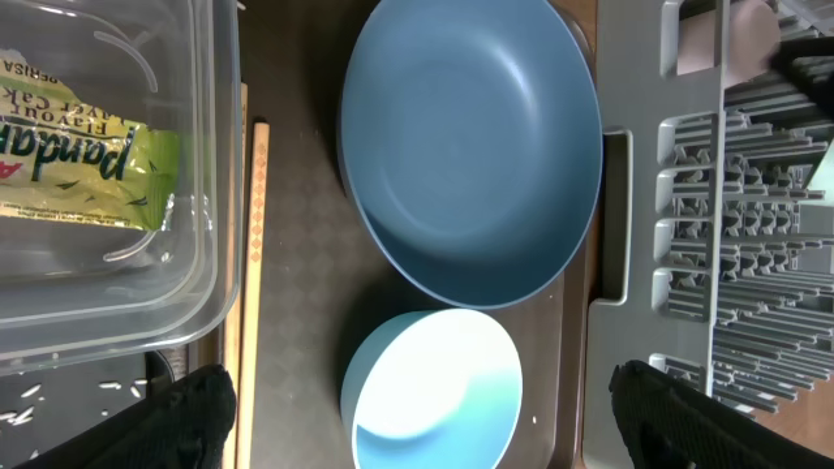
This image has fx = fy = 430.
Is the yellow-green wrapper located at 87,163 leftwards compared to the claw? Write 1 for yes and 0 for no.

1

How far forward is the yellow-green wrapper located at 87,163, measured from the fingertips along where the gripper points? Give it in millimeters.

roughly 88 mm

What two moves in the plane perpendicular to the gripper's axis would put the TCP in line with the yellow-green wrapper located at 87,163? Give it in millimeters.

left: 129 mm, up: 26 mm

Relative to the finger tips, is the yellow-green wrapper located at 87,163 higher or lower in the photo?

higher

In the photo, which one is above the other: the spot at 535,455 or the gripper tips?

the gripper tips

